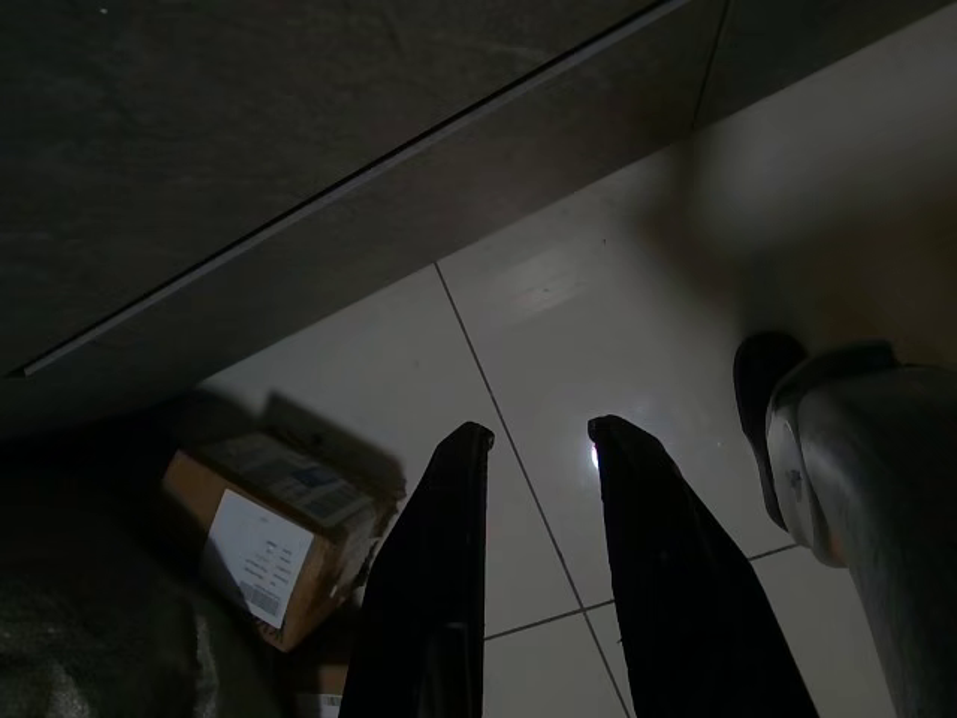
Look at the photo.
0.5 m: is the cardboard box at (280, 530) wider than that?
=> No.
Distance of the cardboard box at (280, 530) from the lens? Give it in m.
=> That's 0.573 m.
